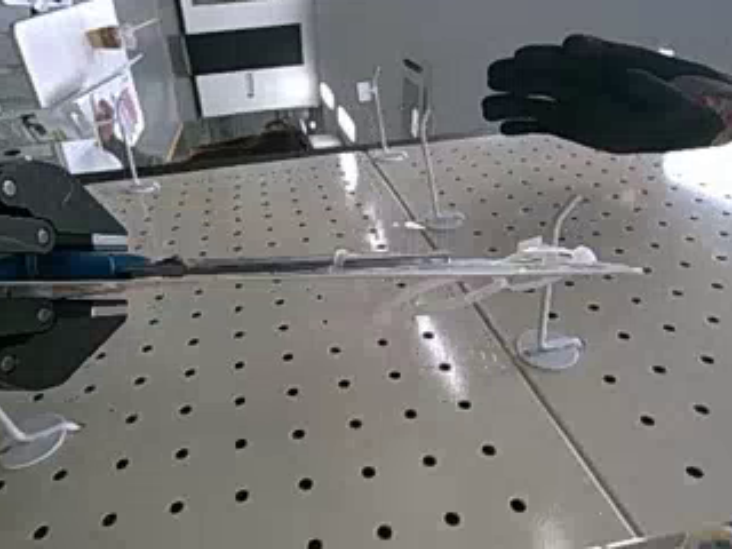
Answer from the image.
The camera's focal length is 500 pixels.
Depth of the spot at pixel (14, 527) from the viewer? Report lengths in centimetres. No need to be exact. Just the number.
20
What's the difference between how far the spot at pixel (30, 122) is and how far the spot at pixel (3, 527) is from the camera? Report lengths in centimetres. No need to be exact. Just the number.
26
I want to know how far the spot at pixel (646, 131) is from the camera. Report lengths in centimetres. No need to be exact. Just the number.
39
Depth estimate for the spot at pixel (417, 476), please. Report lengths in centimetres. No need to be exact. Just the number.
23
